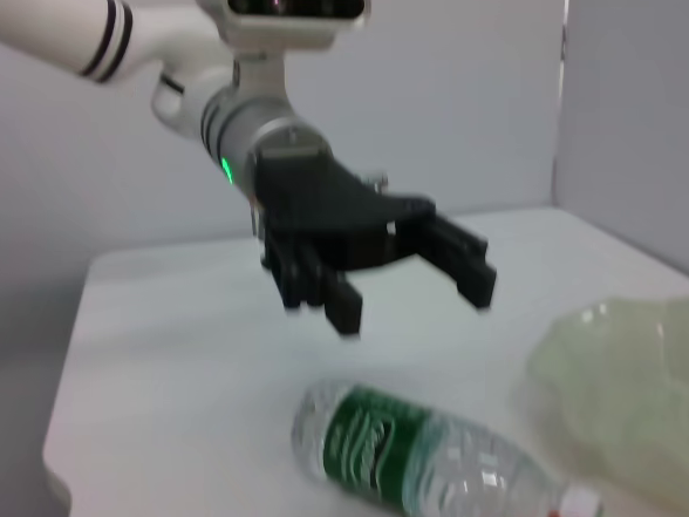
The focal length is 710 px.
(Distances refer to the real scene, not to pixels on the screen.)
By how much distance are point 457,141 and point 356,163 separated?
0.133 metres

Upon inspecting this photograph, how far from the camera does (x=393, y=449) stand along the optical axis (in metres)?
0.386

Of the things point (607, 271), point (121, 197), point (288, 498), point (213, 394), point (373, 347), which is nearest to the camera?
point (288, 498)

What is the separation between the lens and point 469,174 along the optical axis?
36.29 inches

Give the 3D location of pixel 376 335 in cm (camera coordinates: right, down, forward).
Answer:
(2.8, 6.8, 62.1)

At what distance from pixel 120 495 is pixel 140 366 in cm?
16.3

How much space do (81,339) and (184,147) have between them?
285 millimetres

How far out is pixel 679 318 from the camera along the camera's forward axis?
1.732 feet

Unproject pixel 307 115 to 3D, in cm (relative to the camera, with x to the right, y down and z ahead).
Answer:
(-4.4, -17.1, 85.3)

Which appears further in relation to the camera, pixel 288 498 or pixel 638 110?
pixel 638 110

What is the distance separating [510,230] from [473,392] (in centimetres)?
37.7

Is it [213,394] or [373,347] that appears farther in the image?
[373,347]

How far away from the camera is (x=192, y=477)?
1.474ft

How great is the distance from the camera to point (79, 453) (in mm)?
480

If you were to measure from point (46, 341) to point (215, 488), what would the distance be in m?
0.527

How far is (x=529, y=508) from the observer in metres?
0.361

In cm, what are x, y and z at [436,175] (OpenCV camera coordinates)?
(11.9, -10.7, 91.3)

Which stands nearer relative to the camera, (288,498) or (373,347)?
(288,498)

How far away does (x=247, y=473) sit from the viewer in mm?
452

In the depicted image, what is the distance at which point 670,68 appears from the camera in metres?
0.713

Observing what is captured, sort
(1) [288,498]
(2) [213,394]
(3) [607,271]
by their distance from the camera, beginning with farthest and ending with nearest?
(3) [607,271] > (2) [213,394] > (1) [288,498]

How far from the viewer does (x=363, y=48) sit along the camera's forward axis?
0.837m

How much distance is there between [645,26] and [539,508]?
0.572 m
